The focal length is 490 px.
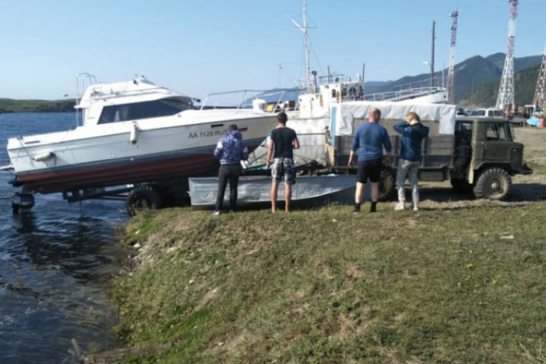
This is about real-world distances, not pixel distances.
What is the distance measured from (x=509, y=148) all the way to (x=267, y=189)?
606cm

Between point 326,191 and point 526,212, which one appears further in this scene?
point 326,191

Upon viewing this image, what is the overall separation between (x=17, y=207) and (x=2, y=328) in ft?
29.0

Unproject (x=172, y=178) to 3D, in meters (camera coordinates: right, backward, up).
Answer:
(-2.79, -13.68, 0.09)

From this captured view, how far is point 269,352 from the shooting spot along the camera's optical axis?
4.79 m

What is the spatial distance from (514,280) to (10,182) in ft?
44.7

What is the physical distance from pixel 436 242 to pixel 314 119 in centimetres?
1071

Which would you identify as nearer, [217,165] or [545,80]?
[217,165]

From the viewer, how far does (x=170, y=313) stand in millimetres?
7075

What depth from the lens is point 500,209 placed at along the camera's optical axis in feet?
31.3

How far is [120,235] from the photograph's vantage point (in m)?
12.5

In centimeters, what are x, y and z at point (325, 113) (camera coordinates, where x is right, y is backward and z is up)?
(231, -2165, 300)

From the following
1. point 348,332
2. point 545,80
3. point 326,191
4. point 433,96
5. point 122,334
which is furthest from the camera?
point 545,80

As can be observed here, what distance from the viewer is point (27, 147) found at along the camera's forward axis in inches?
511

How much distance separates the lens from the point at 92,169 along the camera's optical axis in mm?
13086

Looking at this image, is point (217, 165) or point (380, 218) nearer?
point (380, 218)

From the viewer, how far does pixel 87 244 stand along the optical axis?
12191 mm

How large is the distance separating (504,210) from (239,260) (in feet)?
17.2

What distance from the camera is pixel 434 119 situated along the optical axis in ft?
39.8

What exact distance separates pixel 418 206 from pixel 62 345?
21.8 ft

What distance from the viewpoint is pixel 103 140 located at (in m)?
12.9

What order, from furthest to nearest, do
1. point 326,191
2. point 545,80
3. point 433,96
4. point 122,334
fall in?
point 545,80 → point 433,96 → point 326,191 → point 122,334

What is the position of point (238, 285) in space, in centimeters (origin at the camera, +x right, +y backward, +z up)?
(-48, -687, -144)
